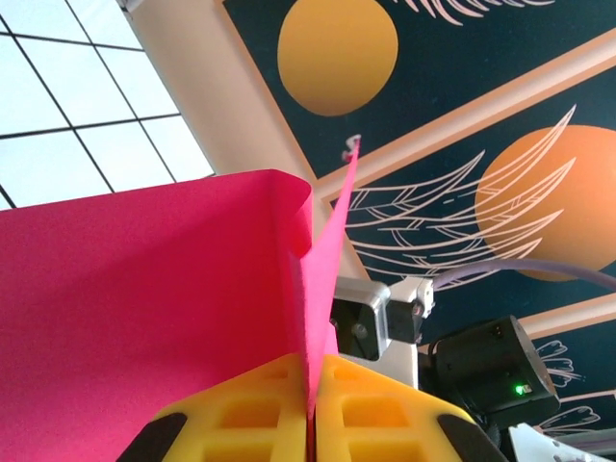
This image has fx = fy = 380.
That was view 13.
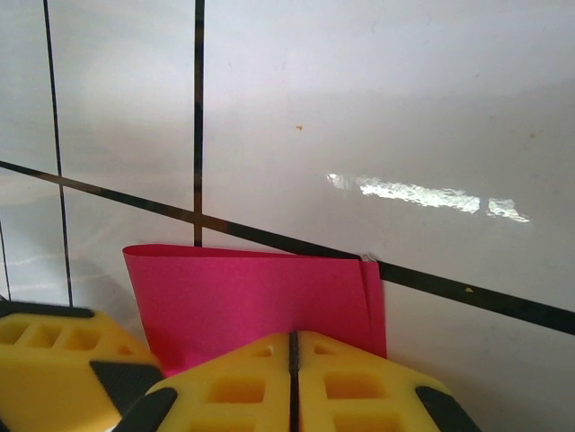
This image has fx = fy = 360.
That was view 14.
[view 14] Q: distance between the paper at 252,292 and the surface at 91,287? The segment joining the paper at 252,292 and the surface at 91,287 has a length of 11 centimeters.
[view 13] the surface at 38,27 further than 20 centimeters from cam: Yep
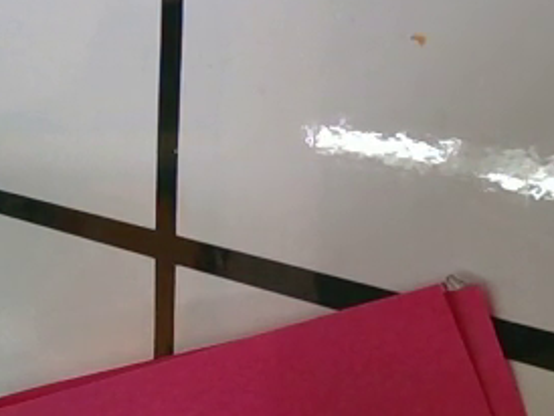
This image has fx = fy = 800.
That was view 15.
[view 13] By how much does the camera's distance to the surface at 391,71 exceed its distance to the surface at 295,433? The additional distance from the camera to the surface at 391,71, beyond the surface at 295,433, is 49 centimeters.
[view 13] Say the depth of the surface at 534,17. The camera sees the surface at 534,17 at a depth of 49 centimeters.
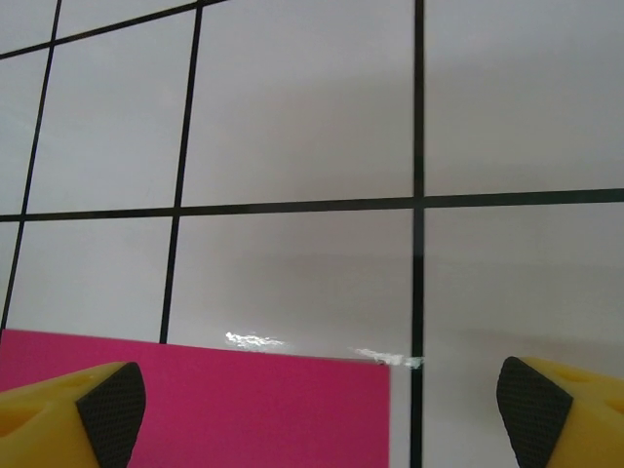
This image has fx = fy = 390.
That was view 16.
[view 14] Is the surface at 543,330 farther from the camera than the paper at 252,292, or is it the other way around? Ranking the surface at 543,330 and the paper at 252,292 by depth, the farther comes out as the paper at 252,292.
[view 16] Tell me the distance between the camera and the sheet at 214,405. From where the picture was taken, the sheet at 214,405 is about 14 centimeters away.
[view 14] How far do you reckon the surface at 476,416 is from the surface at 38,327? From the surface at 476,416 to the surface at 38,327 it is 13 centimeters.
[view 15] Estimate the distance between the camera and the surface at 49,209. The estimated depth of the surface at 49,209 from the camera is 12 centimeters.
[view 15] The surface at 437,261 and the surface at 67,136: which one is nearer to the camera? Of the surface at 437,261 and the surface at 67,136, the lower depth value goes to the surface at 437,261.
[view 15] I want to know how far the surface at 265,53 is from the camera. Seen from the camera, the surface at 265,53 lies at a depth of 9 centimeters.
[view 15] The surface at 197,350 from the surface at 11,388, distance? Measured in 3D, the distance from the surface at 197,350 to the surface at 11,388 is 5 centimeters.
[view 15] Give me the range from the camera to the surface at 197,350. Looking through the camera, the surface at 197,350 is about 11 centimeters away.
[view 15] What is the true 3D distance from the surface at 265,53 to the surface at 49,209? Straight-line distance, the surface at 265,53 to the surface at 49,209: 5 centimeters.
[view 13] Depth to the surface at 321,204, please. The camera depth at the surface at 321,204 is 65 centimeters.
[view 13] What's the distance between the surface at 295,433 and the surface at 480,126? The 3D distance between the surface at 295,433 and the surface at 480,126 comes to 58 centimeters.
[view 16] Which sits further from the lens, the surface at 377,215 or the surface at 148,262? Comparing the surface at 377,215 and the surface at 148,262, the more distant object is the surface at 148,262.
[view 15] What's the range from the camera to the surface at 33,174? The surface at 33,174 has a depth from the camera of 13 centimeters.
